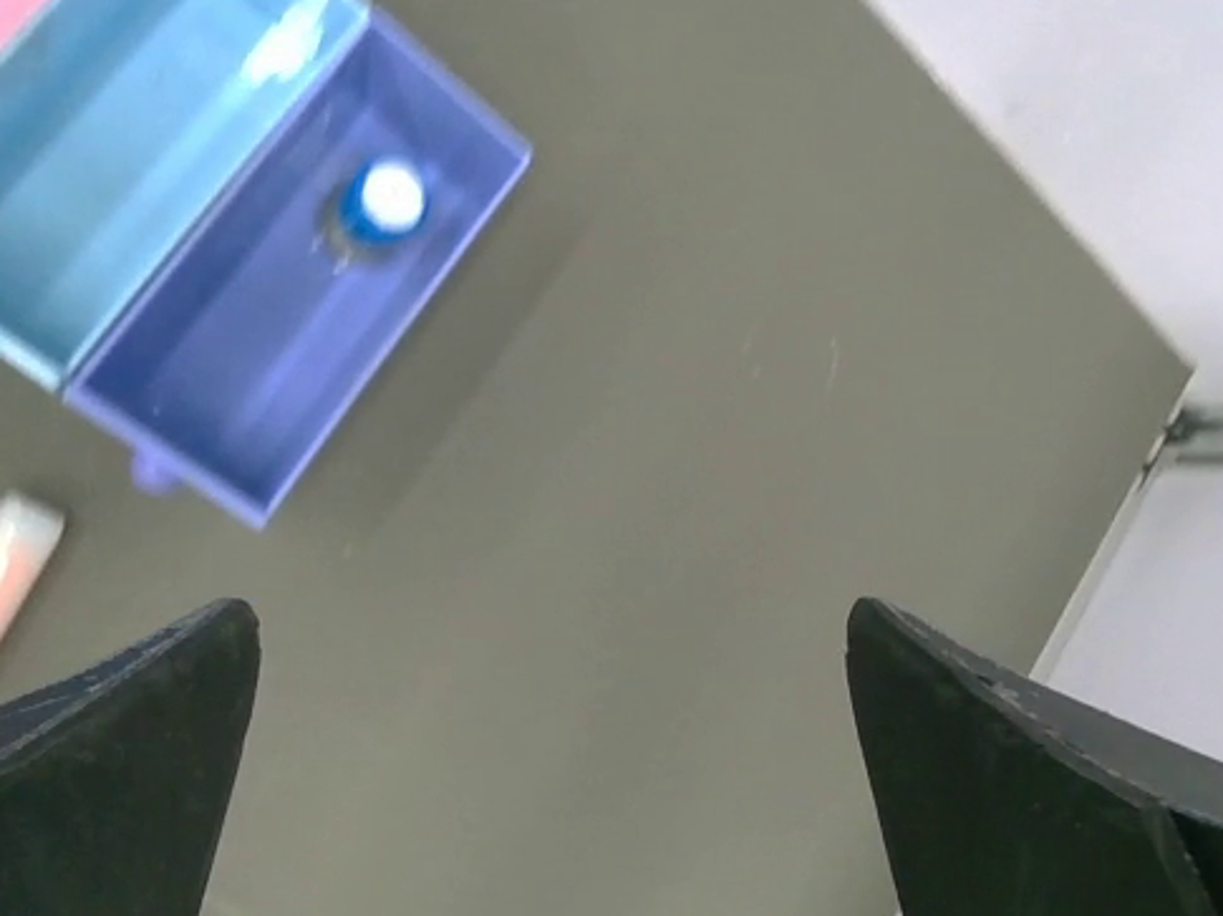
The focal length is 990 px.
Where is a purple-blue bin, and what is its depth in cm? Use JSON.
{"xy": [268, 319], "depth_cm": 39.5}
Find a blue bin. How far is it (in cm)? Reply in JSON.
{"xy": [28, 218], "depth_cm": 36.4}
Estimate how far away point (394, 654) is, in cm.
42.1
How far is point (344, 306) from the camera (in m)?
0.405
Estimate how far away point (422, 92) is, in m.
0.364
